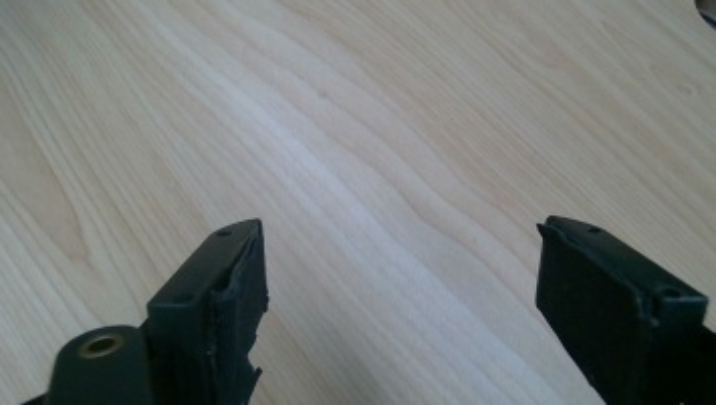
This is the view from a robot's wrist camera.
Operator: Okay, point (658,317) versus point (291,373): which one's closer to the camera?
Robot: point (658,317)
Operator: Can you tell me whether point (71,182) or point (245,117) is closer to the camera?
Robot: point (71,182)
Operator: What's the camera depth reading for point (194,63)? In centimeters, please.
Robot: 19.1 centimeters
Operator: Would point (295,375) be more than 9 centimeters from the camera in this shot?
Robot: yes
Operator: how far between point (295,375) and point (658,317)
In centimeters, please.
Robot: 11.1 centimeters
Operator: Point (71,182) and point (394,232): distance? In centimeters, please.
Robot: 11.9 centimeters
